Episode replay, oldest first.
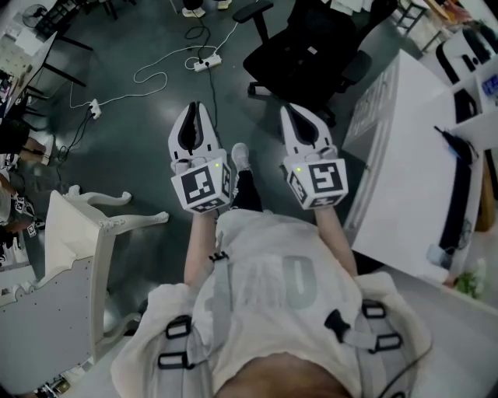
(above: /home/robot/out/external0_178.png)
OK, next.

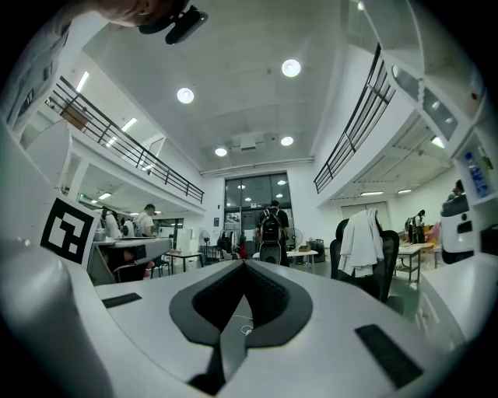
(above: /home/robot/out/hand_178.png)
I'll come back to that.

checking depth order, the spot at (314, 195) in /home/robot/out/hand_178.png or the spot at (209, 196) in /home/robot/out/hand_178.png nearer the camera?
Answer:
spot at (314, 195) in /home/robot/out/hand_178.png
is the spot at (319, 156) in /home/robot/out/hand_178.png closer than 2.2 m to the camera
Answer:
No.
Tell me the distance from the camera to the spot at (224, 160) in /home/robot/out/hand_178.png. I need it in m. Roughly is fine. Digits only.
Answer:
6.3
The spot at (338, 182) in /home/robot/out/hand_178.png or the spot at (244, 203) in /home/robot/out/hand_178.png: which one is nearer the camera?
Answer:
spot at (338, 182) in /home/robot/out/hand_178.png
